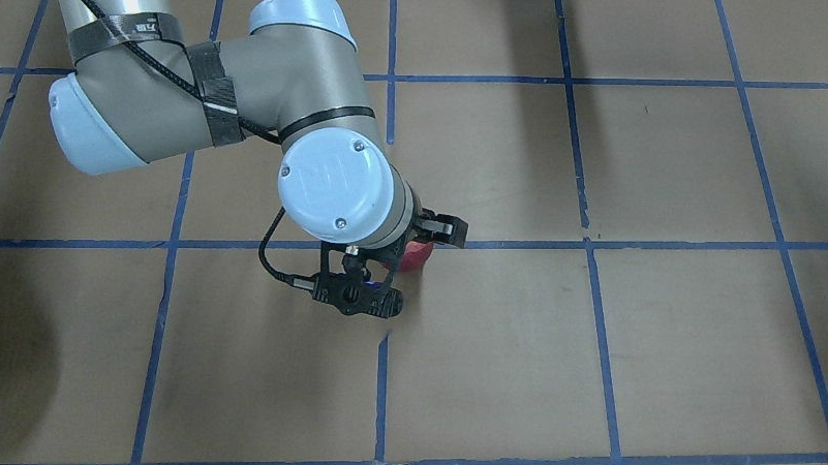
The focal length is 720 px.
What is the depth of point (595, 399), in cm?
77.5
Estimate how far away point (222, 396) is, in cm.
76.2
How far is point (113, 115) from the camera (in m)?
0.51
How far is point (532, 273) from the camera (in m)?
0.84
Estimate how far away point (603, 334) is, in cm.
81.0
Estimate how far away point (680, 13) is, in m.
1.05
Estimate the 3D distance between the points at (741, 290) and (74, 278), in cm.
76.8
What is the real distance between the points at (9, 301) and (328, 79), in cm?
52.9
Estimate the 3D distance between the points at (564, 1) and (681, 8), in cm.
17.2
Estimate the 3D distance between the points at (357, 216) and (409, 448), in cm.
37.1
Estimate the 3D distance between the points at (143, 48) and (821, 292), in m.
0.78
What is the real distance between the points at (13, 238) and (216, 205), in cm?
22.9
